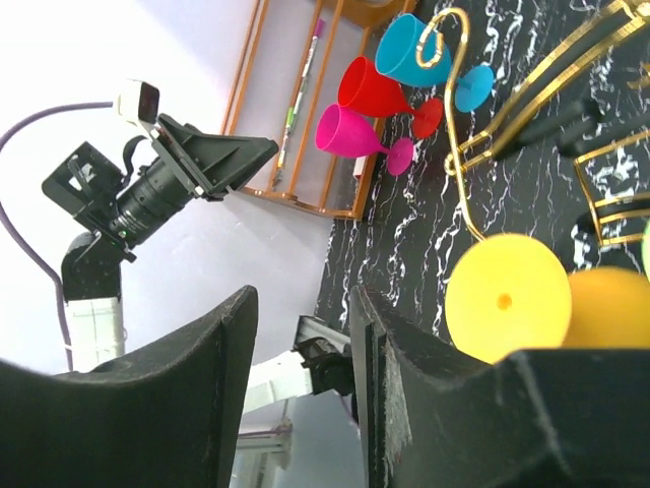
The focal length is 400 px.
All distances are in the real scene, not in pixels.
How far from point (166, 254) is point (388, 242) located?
455mm

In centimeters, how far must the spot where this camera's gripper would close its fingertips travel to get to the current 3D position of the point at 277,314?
82.0

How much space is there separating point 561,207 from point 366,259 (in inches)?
15.24

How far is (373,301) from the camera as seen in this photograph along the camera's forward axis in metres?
0.121

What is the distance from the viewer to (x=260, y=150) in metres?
0.434

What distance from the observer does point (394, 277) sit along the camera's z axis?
0.710 m

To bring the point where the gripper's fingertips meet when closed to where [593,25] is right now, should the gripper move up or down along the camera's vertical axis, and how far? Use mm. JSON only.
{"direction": "up", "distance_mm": 117}

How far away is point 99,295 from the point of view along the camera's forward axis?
1.484 ft

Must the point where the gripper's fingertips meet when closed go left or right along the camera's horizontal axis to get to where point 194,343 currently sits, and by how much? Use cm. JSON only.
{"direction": "left", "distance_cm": 2.1}

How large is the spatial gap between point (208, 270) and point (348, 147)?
411mm

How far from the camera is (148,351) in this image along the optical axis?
0.085 meters

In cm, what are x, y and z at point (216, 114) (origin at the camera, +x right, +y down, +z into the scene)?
(-23.3, -28.5, 85.0)

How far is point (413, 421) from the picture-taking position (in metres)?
0.065

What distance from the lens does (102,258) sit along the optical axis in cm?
44.2

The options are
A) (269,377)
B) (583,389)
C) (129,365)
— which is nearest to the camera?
(583,389)

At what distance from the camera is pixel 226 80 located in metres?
0.854

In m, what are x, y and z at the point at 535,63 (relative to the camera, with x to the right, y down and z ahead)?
(0.287, -0.252, 0.541)

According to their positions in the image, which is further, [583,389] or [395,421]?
[395,421]

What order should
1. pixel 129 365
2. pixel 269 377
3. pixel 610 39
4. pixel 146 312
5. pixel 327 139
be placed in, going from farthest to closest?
pixel 146 312, pixel 327 139, pixel 269 377, pixel 610 39, pixel 129 365

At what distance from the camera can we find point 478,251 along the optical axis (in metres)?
0.231

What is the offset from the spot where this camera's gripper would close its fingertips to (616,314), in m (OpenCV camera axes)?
(0.180, 0.023, 0.084)

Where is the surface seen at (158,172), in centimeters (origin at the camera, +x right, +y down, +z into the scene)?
(-18.5, -8.4, 44.1)

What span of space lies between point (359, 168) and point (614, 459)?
33.01 inches

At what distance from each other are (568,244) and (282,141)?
61.4 cm

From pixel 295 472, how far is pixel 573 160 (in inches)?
31.78

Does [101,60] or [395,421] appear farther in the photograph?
[101,60]

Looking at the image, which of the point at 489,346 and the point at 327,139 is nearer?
the point at 489,346
